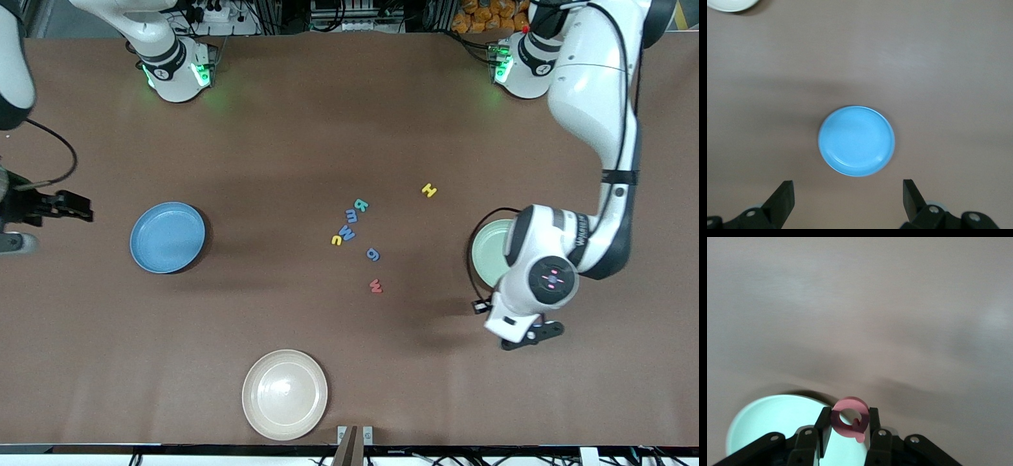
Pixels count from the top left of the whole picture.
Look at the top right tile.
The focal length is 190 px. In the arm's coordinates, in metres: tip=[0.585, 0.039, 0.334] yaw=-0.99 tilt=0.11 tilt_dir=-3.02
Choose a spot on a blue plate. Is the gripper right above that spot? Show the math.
Blue plate: pixel (856, 140)
Going straight down, the gripper lands at: (861, 111)
Gap right in the picture ≈ -0.015 m
Gap up in the picture ≈ -0.083 m
Picture right, in the arm's axes = (cos(yaw), sin(yaw)) = (cos(-0.99), sin(-0.99)) = (0.549, -0.836)
Picture up, in the arm's axes = (-sin(yaw), cos(yaw)) = (0.836, 0.549)
Move = gap right × picture right + gap up × picture up = -0.015 × (0.549, -0.836) + (-0.083) × (0.836, 0.549) = (-0.078, -0.033) m
Goal = tip + move = (0.585, 0.039) + (-0.078, -0.033) = (0.507, 0.006) m
Length of the move = √((-0.078)² + (-0.033)²) = 0.085 m
Lined up (within 0.02 m)? 0.085 ≥ 0.02, so no
